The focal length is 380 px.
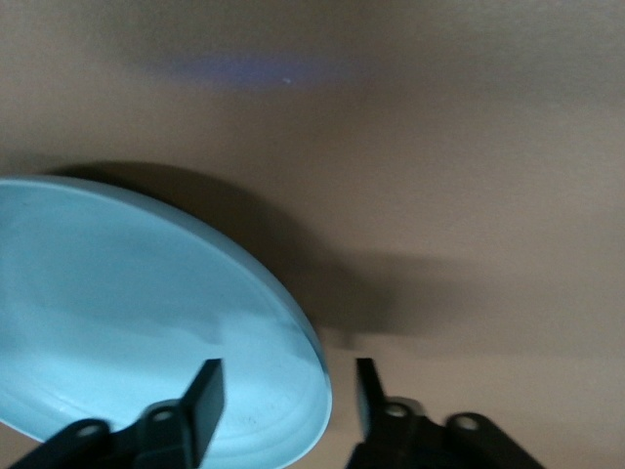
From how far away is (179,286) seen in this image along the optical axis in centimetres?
17.3

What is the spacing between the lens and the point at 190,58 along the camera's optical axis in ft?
0.388

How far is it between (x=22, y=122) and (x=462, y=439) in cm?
17.9

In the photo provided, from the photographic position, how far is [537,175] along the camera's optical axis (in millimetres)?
126

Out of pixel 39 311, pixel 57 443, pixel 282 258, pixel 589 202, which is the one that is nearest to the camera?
pixel 57 443

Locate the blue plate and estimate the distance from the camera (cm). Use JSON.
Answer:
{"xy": [137, 322], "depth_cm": 19.1}

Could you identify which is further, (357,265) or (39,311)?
(39,311)

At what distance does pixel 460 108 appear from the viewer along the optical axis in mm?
117

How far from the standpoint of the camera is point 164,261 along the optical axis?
0.165m

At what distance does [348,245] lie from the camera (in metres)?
0.151

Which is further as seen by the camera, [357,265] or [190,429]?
[357,265]

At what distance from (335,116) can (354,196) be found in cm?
3.0

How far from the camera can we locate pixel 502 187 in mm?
129

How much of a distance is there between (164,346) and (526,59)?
0.199 meters

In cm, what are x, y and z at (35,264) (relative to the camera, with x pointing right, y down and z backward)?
(-13.1, 1.3, -17.6)

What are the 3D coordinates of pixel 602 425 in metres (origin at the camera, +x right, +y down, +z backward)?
(0.149, 0.098, -0.195)

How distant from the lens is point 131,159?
0.141m

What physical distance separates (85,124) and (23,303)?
0.382ft
